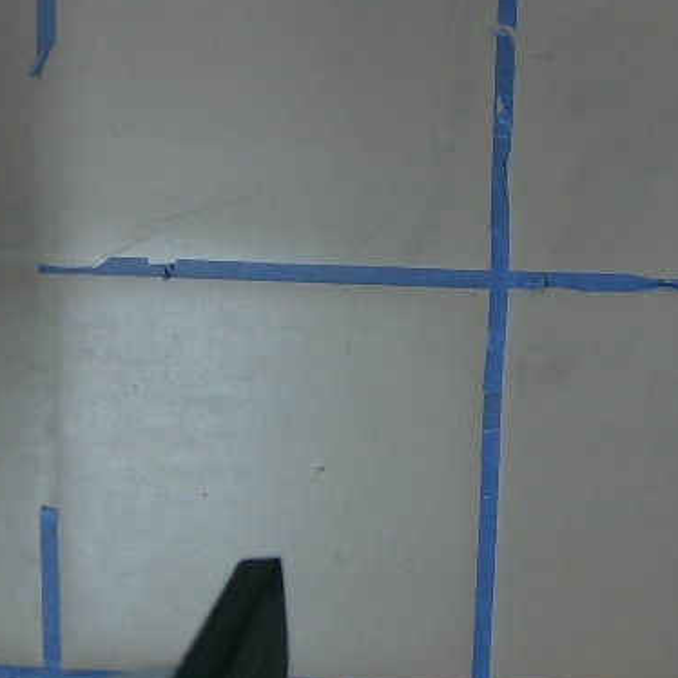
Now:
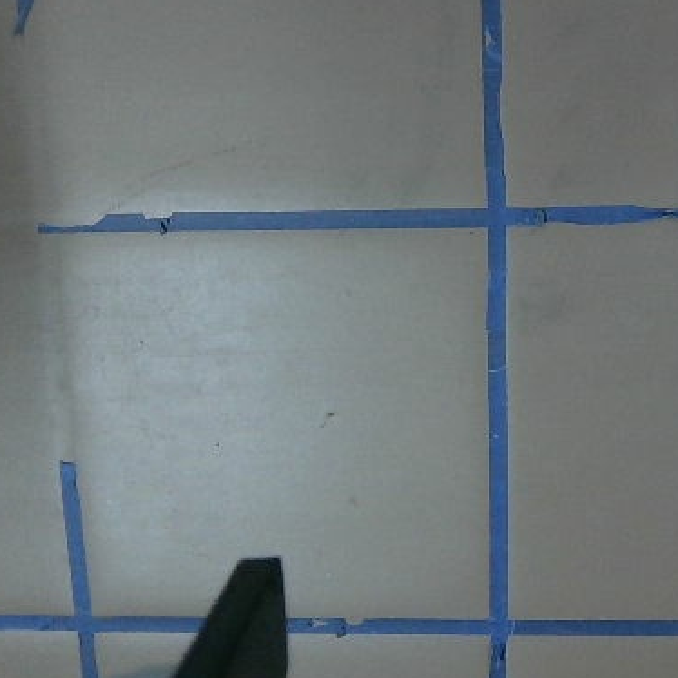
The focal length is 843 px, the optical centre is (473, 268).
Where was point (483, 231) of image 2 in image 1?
[485, 292]
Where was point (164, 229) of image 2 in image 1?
[167, 275]
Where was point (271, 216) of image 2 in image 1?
[275, 268]
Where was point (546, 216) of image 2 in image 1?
[548, 281]
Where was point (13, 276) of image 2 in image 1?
[9, 315]
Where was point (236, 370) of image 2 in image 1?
[230, 420]
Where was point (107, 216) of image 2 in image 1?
[111, 259]
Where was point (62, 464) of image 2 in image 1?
[43, 509]
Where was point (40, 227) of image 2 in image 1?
[41, 267]
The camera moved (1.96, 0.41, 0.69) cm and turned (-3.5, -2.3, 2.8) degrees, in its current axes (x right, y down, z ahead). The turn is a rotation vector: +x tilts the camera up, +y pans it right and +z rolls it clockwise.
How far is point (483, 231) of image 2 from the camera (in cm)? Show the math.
Same point in image 1: (485, 292)
Lens distortion: small
Corrected for the turn = (485, 292) rotated by (3.5, 2.3, -2.8) degrees = (519, 239)
Parallax in x = 519 - 483 = 36 px
Pixels from centre = 519 - 473 = 46 px
Depth = (focal length * move right - pixels from centre * move ahead) / parallax = (843 * 1.96 - 46 * 0.69) / 36 = (1652.28 - 31.74) / 36 = 1620.54 / 36 = 45.0 cm
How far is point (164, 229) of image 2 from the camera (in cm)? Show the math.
Same point in image 1: (167, 275)
Lens distortion: small
Corrected for the turn = (167, 275) rotated by (3.5, 2.3, -2.8) degrees = (204, 238)
Parallax in x = 204 - 164 = 40 px
Pixels from centre = 204 - 473 = -269 px
Depth = (focal length * move right - pixels from centre * move ahead) / parallax = (843 * 1.96 - (-269) * 0.69) / 40 = (1652.28 - (-185.61)) / 40 = 1837.89 / 40 = 45.9 cm
